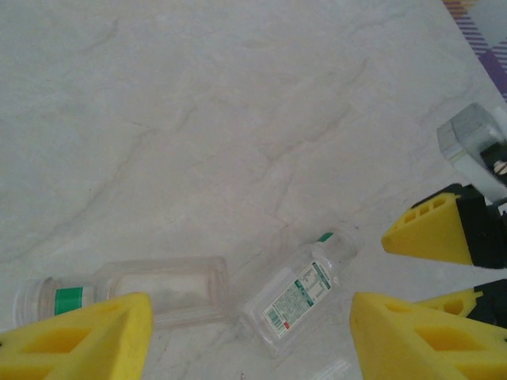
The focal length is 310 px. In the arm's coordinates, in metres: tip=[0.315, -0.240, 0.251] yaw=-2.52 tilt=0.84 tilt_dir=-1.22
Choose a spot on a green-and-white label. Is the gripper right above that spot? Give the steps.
Green-and-white label: at (306, 290)
Spot straight below the gripper: (182, 306)
Error right in the picture ≈ 0.103 m
Error up in the picture ≈ 0.013 m
Picture right, in the arm's axes = (cos(yaw), sin(yaw)) = (cos(-2.52), sin(-2.52)) = (-0.813, -0.582)
Picture up, in the arm's axes = (-sin(yaw), cos(yaw)) = (0.582, -0.813)
Move = error right × picture right + error up × picture up = 0.103 × (-0.813, -0.582) + 0.013 × (0.582, -0.813) = (-0.076, -0.071) m
New position = tip + move = (0.315, -0.240) + (-0.076, -0.071) = (0.239, -0.311) m
Length of the move = √((-0.076)² + (-0.071)²) = 0.104 m
Lined up (within 0.02 m)? 0.104 ≥ 0.02, so no
